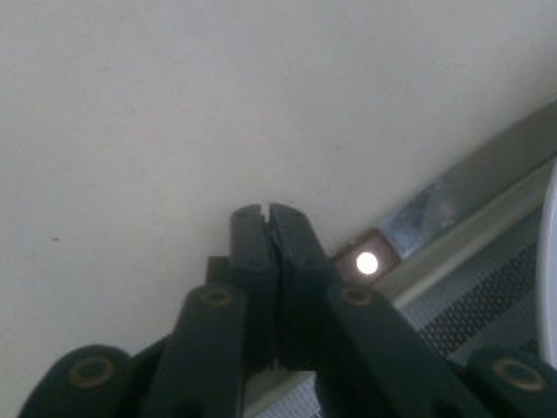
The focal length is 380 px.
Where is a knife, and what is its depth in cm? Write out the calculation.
Pixel: (523, 148)
Edge pixels: (462, 161), (490, 201)
Span in the image = √((490 − 462)² + (201 − 161)²) = 49 px
True span ≈ 1.3 cm
Distance from the camera = focal length × true span ÷ span in the image = 380 × 1.3 ÷ 49 = 10.1 cm
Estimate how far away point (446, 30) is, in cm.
13.0
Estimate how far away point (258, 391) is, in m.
0.091
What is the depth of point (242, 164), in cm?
12.5
